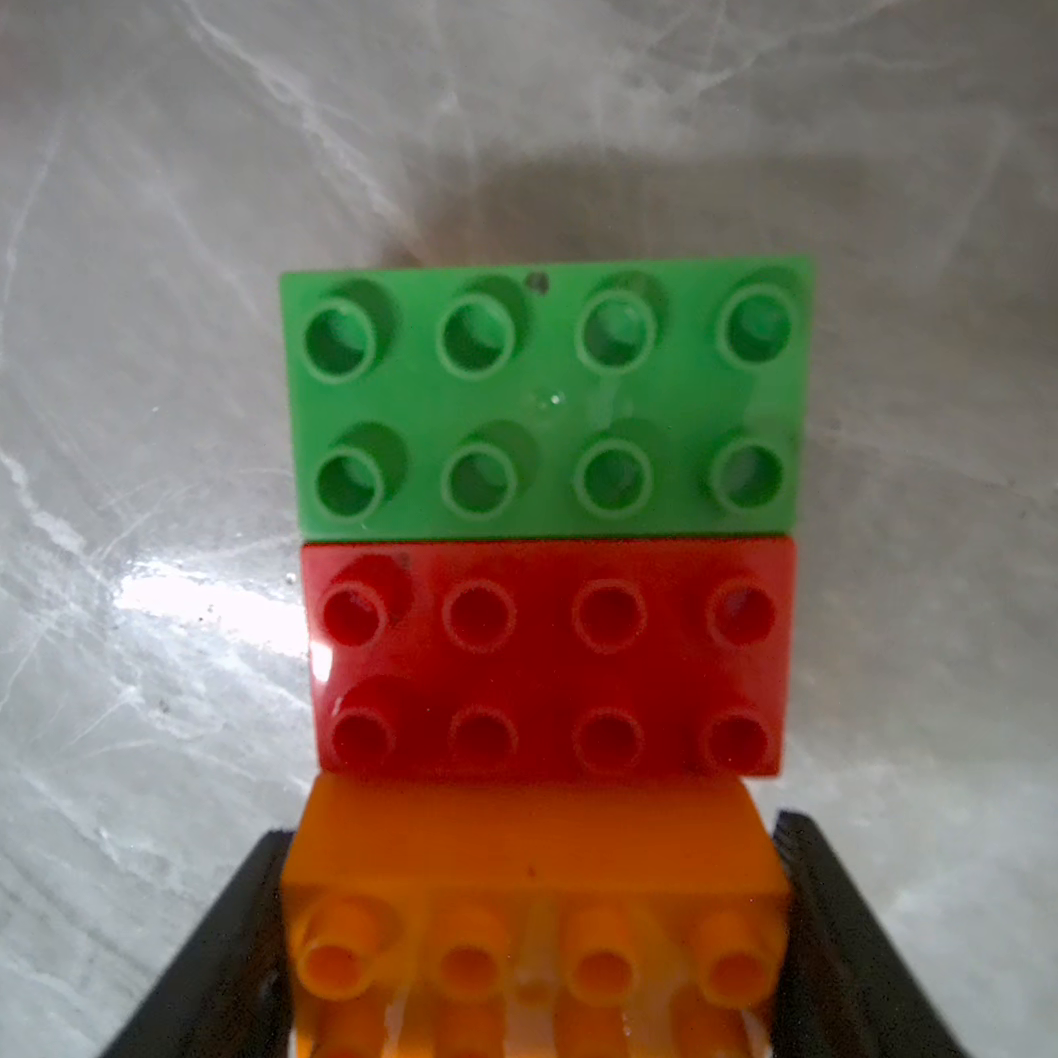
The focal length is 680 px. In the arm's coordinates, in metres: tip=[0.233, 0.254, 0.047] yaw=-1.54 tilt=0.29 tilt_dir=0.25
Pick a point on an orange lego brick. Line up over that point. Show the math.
Orange lego brick: at (525, 857)
Spot straight below the gripper: (488, 871)
Error right in the picture ≈ 0.005 m
Error up in the picture ≈ 0.010 m
Picture right, in the arm's axes = (cos(yaw), sin(yaw)) = (cos(-1.54), sin(-1.54)) = (0.031, -1.000)
Picture up, in the arm's axes = (-sin(yaw), cos(yaw)) = (1.000, 0.031)
Move = error right × picture right + error up × picture up = 0.005 × (0.031, -1.000) + 0.010 × (1.000, 0.031) = (0.010, -0.005) m
New position = tip + move = (0.233, 0.254) + (0.010, -0.005) = (0.243, 0.249) m
Distance to move = √(0.010² + (-0.005)²) = 0.011 m
Lined up to begin with (within 0.02 m)? 0.011 < 0.02, so yes
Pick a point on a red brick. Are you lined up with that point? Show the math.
Red brick: at (551, 658)
Spot straight below the gripper: (488, 871)
Error right in the picture ≈ 0.008 m
Error up in the picture ≈ 0.032 m
Picture right, in the arm's axes = (cos(yaw), sin(yaw)) = (cos(-1.54), sin(-1.54)) = (0.031, -1.000)
Picture up, in the arm's axes = (-sin(yaw), cos(yaw)) = (1.000, 0.031)
Move = error right × picture right + error up × picture up = 0.008 × (0.031, -1.000) + 0.032 × (1.000, 0.031) = (0.032, -0.007) m
New position = tip + move = (0.233, 0.254) + (0.032, -0.007) = (0.265, 0.247) m
Distance to move = √(0.032² + (-0.007)²) = 0.033 m
Lined up (within 0.02 m)? 0.033 ≥ 0.02, so no
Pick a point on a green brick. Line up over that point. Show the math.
Green brick: at (545, 398)
Spot straight below the gripper: (488, 871)
Error right in the picture ≈ 0.006 m
Error up in the picture ≈ 0.063 m
Picture right, in the arm's axes = (cos(yaw), sin(yaw)) = (cos(-1.54), sin(-1.54)) = (0.031, -1.000)
Picture up, in the arm's axes = (-sin(yaw), cos(yaw)) = (1.000, 0.031)
Move = error right × picture right + error up × picture up = 0.006 × (0.031, -1.000) + 0.063 × (1.000, 0.031) = (0.063, -0.004) m
New position = tip + move = (0.233, 0.254) + (0.063, -0.004) = (0.296, 0.250) m
Distance to move = √(0.063² + (-0.004)²) = 0.063 m
Lined up to begin with (within 0.02 m)? 0.063 ≥ 0.02, so no
